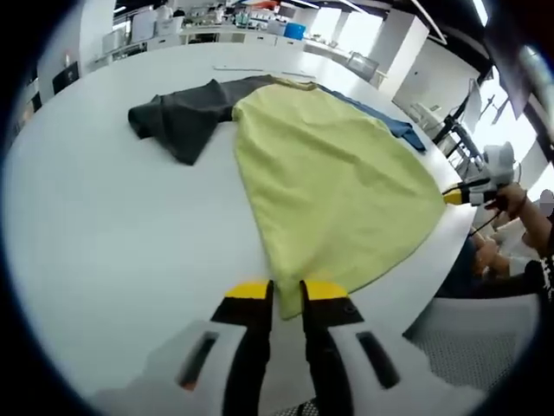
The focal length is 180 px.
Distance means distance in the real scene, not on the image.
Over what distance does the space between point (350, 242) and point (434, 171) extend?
0.382 metres

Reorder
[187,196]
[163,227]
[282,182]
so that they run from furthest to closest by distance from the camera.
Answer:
[282,182] > [187,196] > [163,227]

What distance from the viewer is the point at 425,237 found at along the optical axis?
0.193 meters

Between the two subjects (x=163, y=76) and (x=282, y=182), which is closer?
(x=282, y=182)

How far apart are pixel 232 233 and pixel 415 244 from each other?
0.688 feet

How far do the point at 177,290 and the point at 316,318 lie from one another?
94 millimetres

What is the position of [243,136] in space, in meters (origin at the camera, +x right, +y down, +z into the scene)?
(-0.047, -0.077, 0.199)

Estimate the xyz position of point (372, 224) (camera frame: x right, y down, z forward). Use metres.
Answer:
(0.094, 0.022, 0.179)

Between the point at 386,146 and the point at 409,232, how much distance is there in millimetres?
176

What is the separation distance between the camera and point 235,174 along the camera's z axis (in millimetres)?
171

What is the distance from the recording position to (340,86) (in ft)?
1.549

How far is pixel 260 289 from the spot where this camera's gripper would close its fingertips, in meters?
0.028

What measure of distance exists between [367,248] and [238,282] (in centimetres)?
12.1

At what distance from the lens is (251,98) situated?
0.260m

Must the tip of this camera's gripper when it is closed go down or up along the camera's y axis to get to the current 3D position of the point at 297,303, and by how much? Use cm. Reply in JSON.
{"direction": "down", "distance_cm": 2.2}

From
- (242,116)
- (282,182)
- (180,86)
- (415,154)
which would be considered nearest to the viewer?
(282,182)

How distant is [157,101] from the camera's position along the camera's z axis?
0.602ft

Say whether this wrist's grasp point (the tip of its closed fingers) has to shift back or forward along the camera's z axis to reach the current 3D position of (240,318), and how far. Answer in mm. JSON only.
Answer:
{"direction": "back", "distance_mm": 54}

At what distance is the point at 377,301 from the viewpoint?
0.435 feet

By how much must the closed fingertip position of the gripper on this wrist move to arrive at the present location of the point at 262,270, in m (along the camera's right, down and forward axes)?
(-0.014, -0.001, 0.003)

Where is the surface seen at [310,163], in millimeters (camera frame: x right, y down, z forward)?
(29, -45, 202)

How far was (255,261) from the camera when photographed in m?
0.130

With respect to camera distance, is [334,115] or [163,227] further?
[334,115]

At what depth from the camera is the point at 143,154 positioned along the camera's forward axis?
153 millimetres

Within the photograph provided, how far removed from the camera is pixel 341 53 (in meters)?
2.284

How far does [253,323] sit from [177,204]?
0.380 feet

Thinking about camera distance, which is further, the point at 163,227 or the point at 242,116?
the point at 242,116
